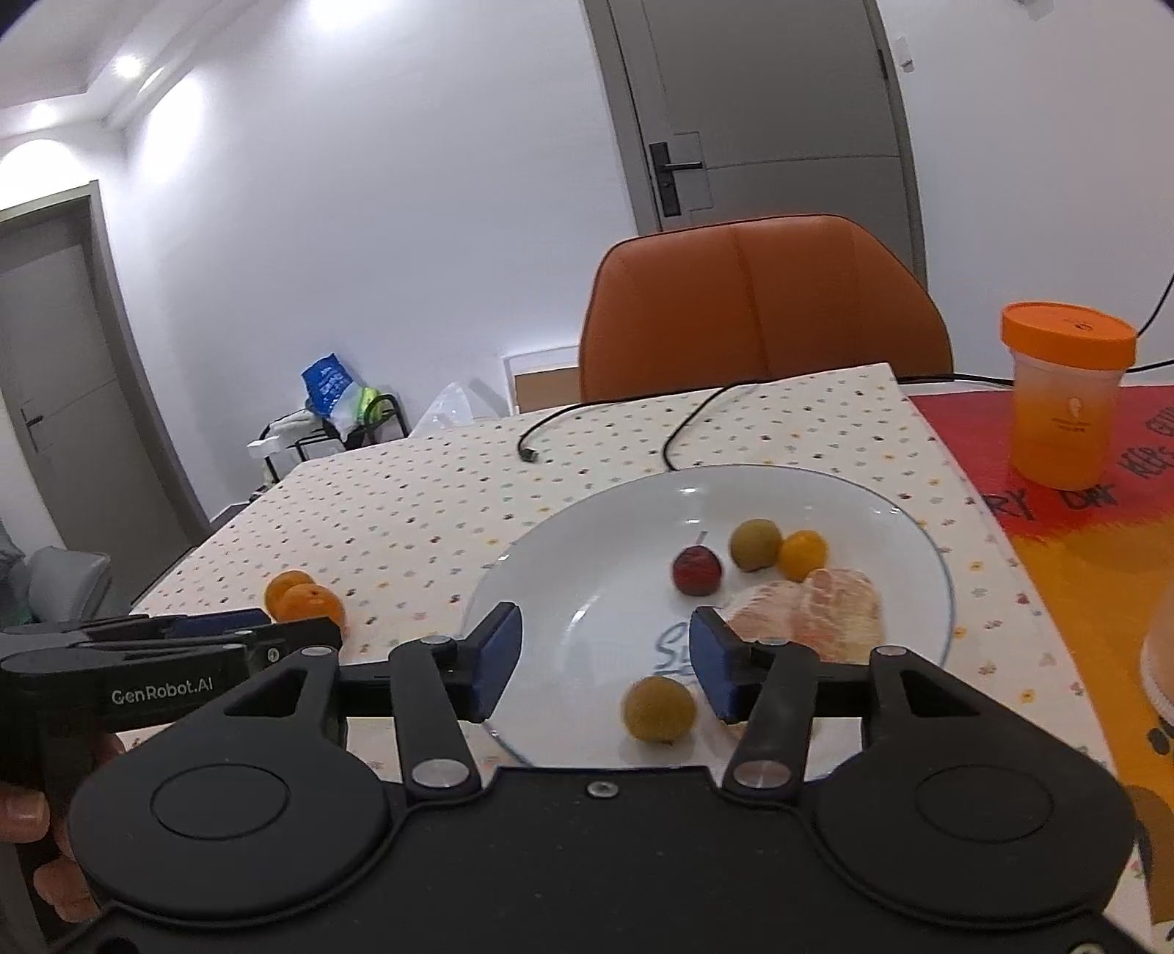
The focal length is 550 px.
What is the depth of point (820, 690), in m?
0.085
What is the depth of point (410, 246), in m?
1.701
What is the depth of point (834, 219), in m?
0.632
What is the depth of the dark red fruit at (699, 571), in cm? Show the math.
Actual size ≈ 2.6 cm
Endpoints: (671, 571), (723, 571)
Size in the image = 723 - 671 = 52 px
Distance = focal length * actual size / size in the image = 550 * 2.6 / 52 = 27.5 cm
